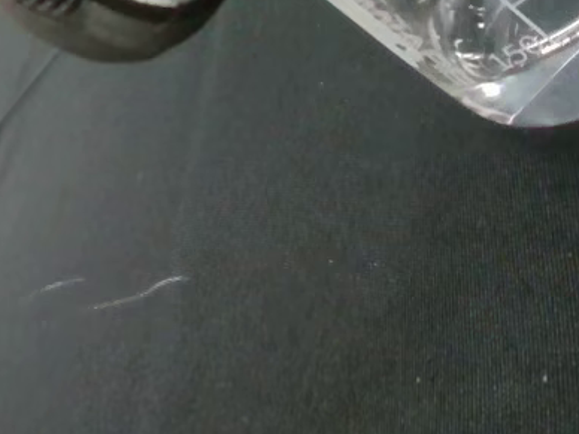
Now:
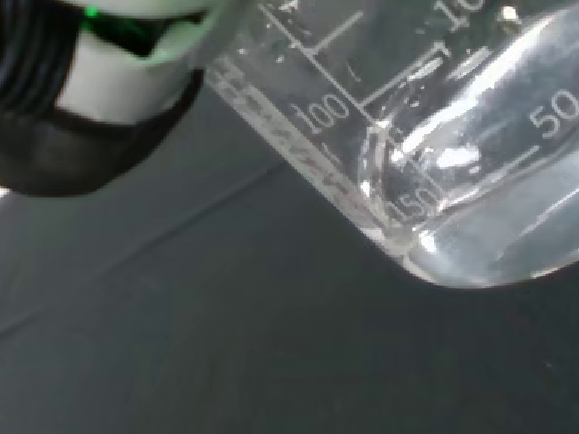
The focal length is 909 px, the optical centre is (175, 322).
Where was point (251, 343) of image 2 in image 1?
[238, 0]
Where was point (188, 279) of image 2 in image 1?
out of view
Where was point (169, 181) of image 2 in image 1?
out of view
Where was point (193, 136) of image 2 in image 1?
out of view
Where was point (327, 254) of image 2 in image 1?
out of view
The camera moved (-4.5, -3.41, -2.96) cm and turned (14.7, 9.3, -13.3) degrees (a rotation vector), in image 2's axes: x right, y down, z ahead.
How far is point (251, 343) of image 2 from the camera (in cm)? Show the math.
In image 1: (238, 0)
Lens distortion: small
Without the rotation = (238, 0) rotated by (-14.7, -9.3, 13.3) degrees = (134, 250)
Parallax in x = 134 − 251 = -117 px
Pixels from centre = 134 − 175 = -41 px
Depth = (focal length × move right − pixels from centre × move ahead) ÷ parallax = (909 × (-4.5) − (-41) × (-2.96)) ÷ (-117) = (-4090.5 − 121.36) ÷ (-117) = -4211.86 ÷ (-117) = 36.0 cm
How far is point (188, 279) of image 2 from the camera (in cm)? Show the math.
In image 1: out of view, so can't triangulate
Depth by eye ≈ 44.6 cm
